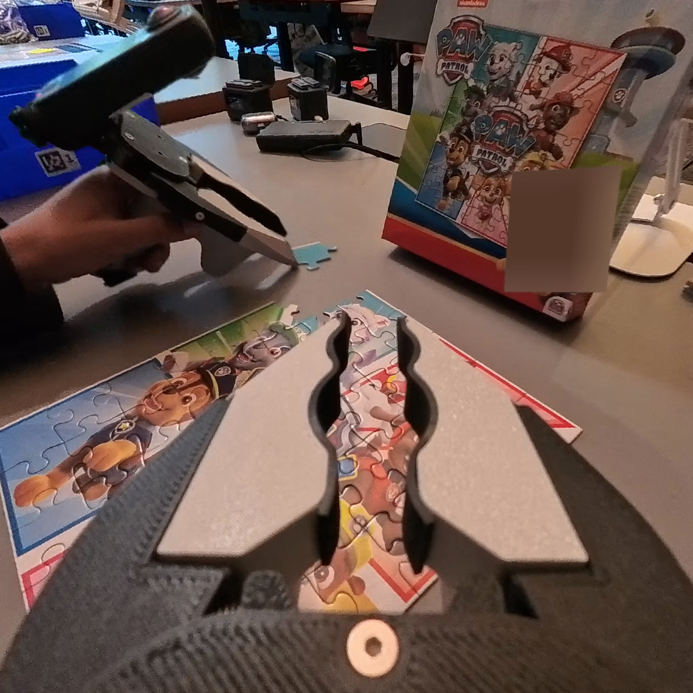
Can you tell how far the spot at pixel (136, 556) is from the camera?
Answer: I'd estimate 6.5cm.
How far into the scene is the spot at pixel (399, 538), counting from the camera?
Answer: The depth is 19.6cm.
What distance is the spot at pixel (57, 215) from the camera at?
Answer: I'd estimate 30.2cm.
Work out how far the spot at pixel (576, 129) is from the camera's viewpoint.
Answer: I'd say 25.5cm.
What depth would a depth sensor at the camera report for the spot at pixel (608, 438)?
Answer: 22.6cm.
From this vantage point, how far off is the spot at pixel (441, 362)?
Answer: About 10.6cm.
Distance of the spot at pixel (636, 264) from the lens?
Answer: Maybe 34.6cm.
